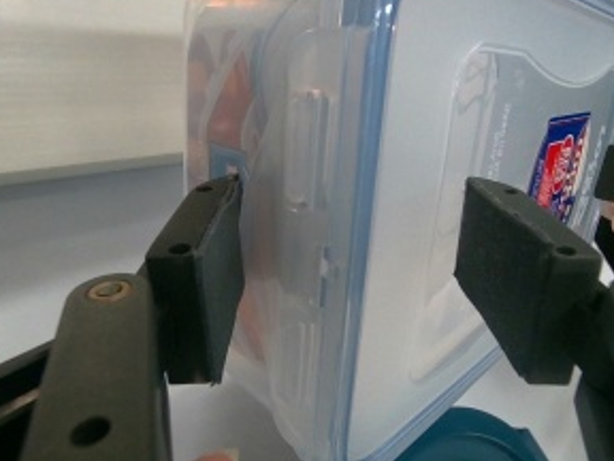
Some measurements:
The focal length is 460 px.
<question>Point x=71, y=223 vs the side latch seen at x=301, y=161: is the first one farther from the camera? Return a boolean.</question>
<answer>true</answer>
